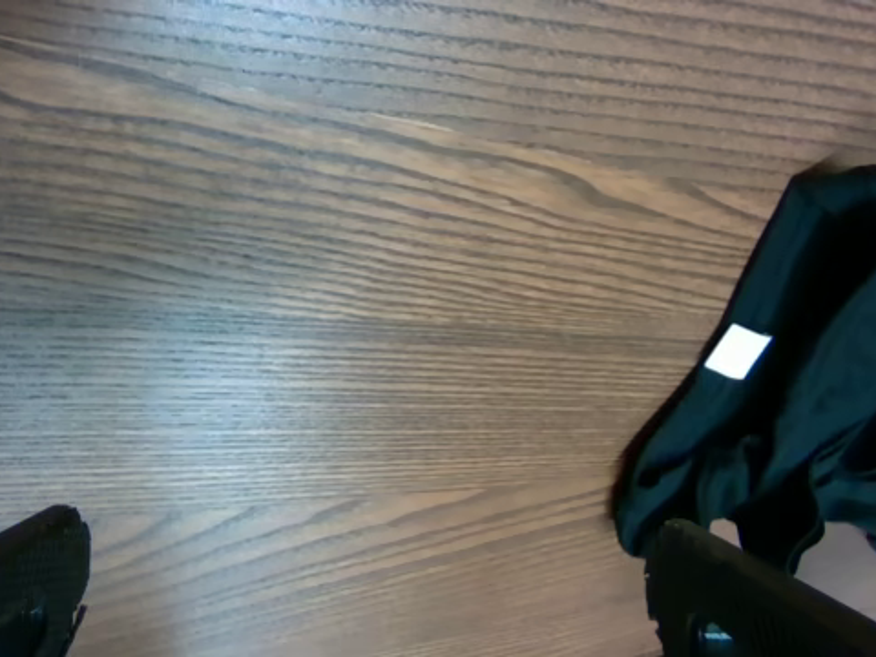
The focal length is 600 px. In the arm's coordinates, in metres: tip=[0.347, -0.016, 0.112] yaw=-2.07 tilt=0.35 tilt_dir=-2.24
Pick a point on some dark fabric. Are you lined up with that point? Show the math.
Dark fabric: pixel (802, 446)
Spot straight below the gripper: (244, 259)
Error right in the image: about 0.293 m
Error up in the image: about -0.141 m
Image right, in the arm's axes = (cos(yaw), sin(yaw)) = (cos(-2.07), sin(-2.07)) = (-0.479, -0.878)
Image up, in the arm's axes = (-sin(yaw), cos(yaw)) = (0.878, -0.479)
Move = error right * image right + error up * image up = 0.293 * (-0.479, -0.878) + (-0.141) * (0.878, -0.479) = (-0.264, -0.190) m
New position = tip + move = (0.347, -0.016) + (-0.264, -0.190) = (0.083, -0.206) m
Distance to move = sqrt((-0.264)^2 + (-0.190)^2) = 0.325 m
Lined up (within 0.02 m)? 0.325 >= 0.02, so no
